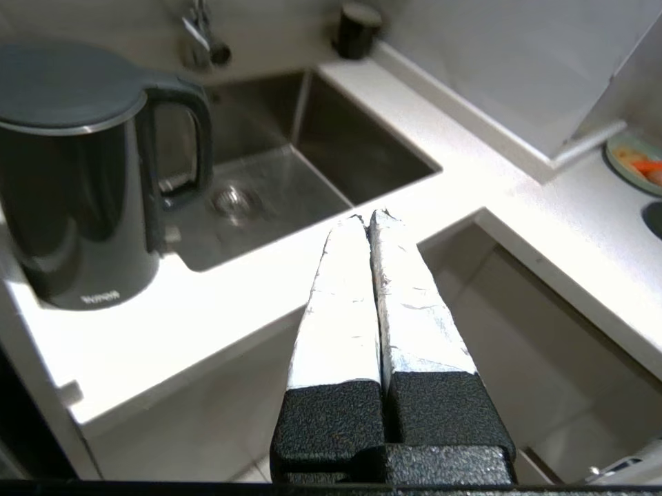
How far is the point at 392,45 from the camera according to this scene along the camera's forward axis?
1028 millimetres

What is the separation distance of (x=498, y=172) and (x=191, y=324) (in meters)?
0.647

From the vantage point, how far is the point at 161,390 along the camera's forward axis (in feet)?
1.486

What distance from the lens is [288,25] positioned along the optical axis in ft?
3.267

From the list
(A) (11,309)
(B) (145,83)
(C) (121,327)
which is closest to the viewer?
(A) (11,309)

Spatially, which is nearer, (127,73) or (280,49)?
(127,73)

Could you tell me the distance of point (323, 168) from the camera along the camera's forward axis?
42.34 inches

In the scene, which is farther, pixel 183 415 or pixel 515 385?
pixel 515 385

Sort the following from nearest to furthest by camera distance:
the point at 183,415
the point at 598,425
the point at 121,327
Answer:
the point at 121,327 < the point at 183,415 < the point at 598,425

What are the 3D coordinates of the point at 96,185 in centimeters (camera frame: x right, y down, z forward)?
(-19.1, -5.1, 36.5)

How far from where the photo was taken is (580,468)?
2.847ft

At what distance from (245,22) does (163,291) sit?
0.663 metres

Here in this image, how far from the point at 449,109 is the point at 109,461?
87.5 centimetres

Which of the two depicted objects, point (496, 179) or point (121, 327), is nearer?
point (121, 327)

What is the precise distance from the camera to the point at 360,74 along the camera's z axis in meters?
1.005

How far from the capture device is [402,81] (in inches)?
40.38

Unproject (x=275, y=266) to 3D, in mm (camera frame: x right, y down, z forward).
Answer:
(-72, 25, 579)

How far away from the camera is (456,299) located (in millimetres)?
927

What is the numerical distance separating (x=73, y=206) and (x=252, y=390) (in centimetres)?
43.1

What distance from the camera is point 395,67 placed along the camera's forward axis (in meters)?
1.027

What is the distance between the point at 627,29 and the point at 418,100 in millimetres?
392

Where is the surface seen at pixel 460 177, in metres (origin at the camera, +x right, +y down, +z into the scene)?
(0.235, -0.129, 0.824)

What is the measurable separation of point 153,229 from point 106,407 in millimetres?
179
